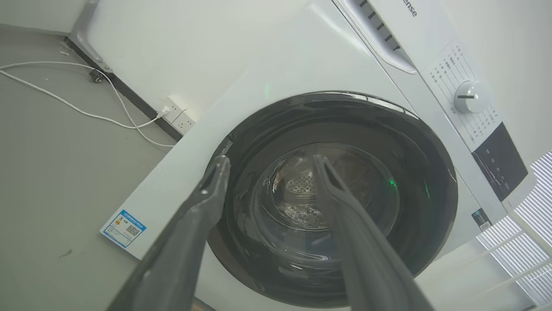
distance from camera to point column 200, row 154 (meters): 0.42
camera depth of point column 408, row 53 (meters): 0.34
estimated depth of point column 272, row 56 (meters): 0.35
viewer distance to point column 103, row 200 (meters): 0.60
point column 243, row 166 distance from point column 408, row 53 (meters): 0.34
